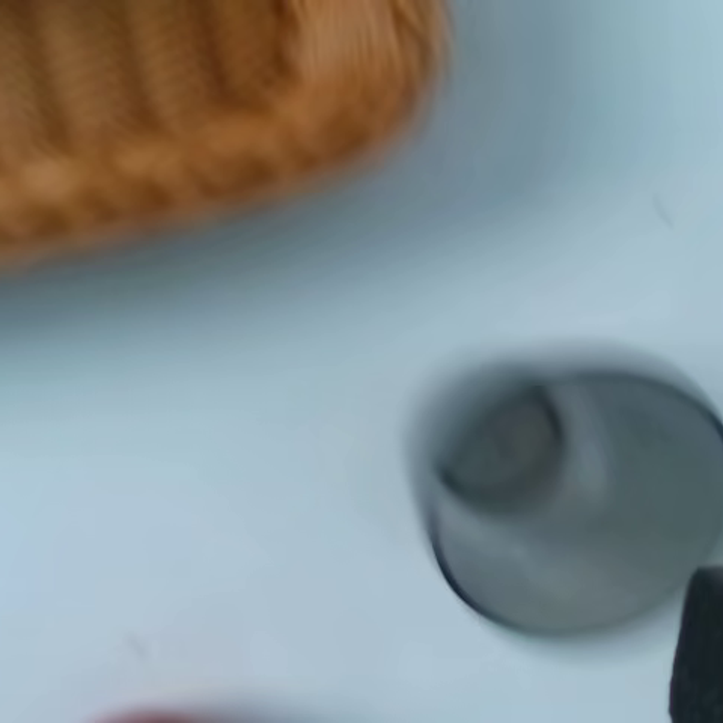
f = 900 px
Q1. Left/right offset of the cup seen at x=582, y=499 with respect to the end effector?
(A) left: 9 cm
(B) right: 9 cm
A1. (B)

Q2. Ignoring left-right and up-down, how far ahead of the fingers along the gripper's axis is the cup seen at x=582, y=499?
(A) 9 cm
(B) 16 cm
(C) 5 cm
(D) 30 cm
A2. (B)

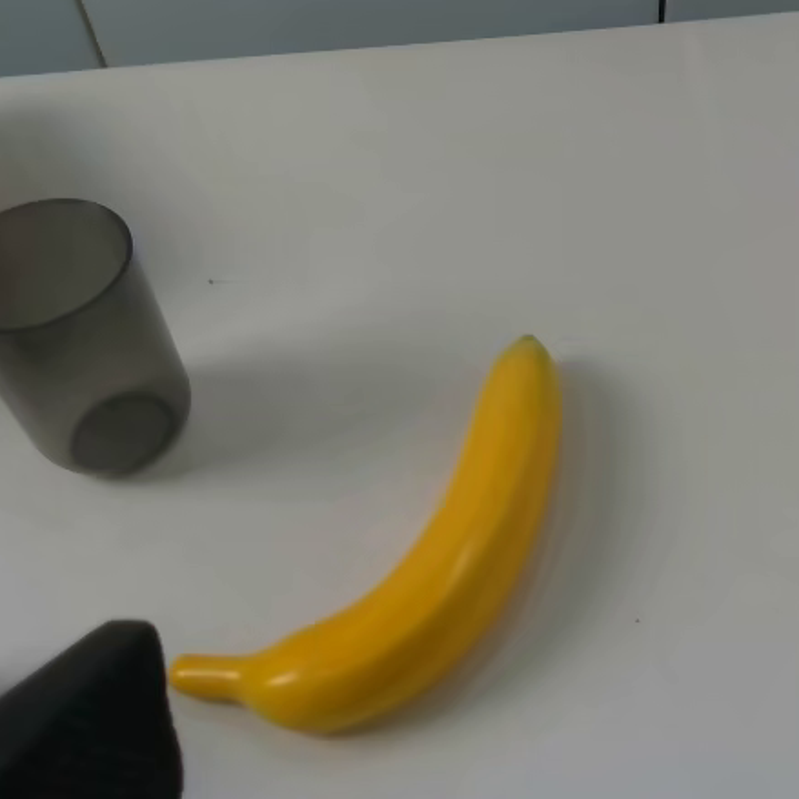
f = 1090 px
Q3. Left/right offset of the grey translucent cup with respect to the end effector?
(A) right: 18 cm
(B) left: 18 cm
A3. (B)

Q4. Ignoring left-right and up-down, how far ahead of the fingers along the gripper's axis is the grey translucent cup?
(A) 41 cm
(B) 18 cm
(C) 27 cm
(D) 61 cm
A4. (C)

